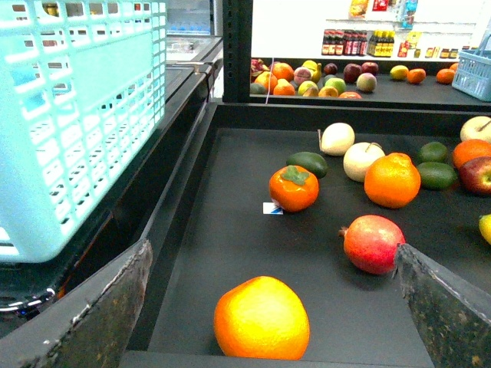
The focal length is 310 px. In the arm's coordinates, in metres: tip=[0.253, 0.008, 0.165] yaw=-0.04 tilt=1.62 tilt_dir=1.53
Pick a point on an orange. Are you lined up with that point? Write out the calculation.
Orange: at (262, 318)
Where the gripper would land if it went straight down: below the image
Gap right in the image ≈ 0.013 m
Gap up in the image ≈ 0.121 m
Image right, in the arm's axes = (cos(yaw), sin(yaw)) = (cos(-0.04), sin(-0.04)) = (0.999, -0.040)
Image up, in the arm's axes = (-sin(yaw), cos(yaw)) = (0.040, 0.999)
Move = gap right · image right + gap up · image up = 0.013 · (0.999, -0.040) + 0.121 · (0.040, 0.999) = (0.018, 0.120) m
New position = tip + move = (0.253, 0.008) + (0.018, 0.120) = (0.271, 0.128) m
Length of the move = √(0.018² + 0.120²) = 0.121 m
Lined up (within 0.02 m)? 0.121 ≥ 0.02, so no
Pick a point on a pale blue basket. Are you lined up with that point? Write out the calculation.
Pale blue basket: at (77, 114)
Where the gripper would land if it went straight down: below the image
Gap right in the image ≈ -0.137 m
Gap up in the image ≈ 0.151 m
Image right, in the arm's axes = (cos(yaw), sin(yaw)) = (cos(-0.04), sin(-0.04)) = (0.999, -0.040)
Image up, in the arm's axes = (-sin(yaw), cos(yaw)) = (0.040, 0.999)
Move = gap right · image right + gap up · image up = -0.137 · (0.999, -0.040) + 0.151 · (0.040, 0.999) = (-0.131, 0.156) m
New position = tip + move = (0.253, 0.008) + (-0.131, 0.156) = (0.122, 0.164) m
Length of the move = √((-0.131)² + 0.156²) = 0.204 m
Lined up (within 0.02 m)? 0.204 ≥ 0.02, so no
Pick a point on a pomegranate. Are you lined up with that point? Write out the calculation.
Pomegranate: at (373, 244)
Where the gripper would land if it went straight down: below the image
Gap right in the image ≈ 0.168 m
Gap up in the image ≈ 0.248 m
Image right, in the arm's axes = (cos(yaw), sin(yaw)) = (cos(-0.04), sin(-0.04)) = (0.999, -0.040)
Image up, in the arm's axes = (-sin(yaw), cos(yaw)) = (0.040, 0.999)
Move = gap right · image right + gap up · image up = 0.168 · (0.999, -0.040) + 0.248 · (0.040, 0.999) = (0.178, 0.241) m
New position = tip + move = (0.253, 0.008) + (0.178, 0.241) = (0.431, 0.249) m
Length of the move = √(0.178² + 0.241²) = 0.300 m
Lined up (within 0.02 m)? 0.300 ≥ 0.02, so no
